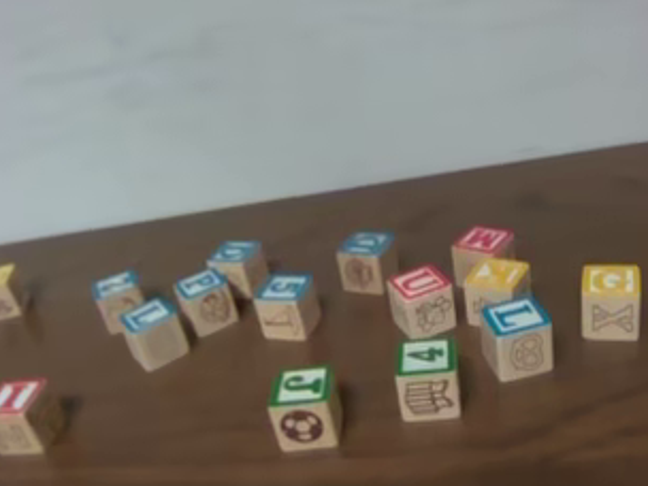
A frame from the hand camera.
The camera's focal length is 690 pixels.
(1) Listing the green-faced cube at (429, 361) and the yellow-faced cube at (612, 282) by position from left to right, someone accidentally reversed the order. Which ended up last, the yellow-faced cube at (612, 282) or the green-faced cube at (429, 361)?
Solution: the green-faced cube
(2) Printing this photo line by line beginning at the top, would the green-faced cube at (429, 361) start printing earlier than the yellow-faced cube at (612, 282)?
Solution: no
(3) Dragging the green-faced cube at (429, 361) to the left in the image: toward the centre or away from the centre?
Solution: toward the centre
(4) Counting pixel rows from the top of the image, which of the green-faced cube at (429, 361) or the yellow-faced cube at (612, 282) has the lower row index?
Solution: the yellow-faced cube
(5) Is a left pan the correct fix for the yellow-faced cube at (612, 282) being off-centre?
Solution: no
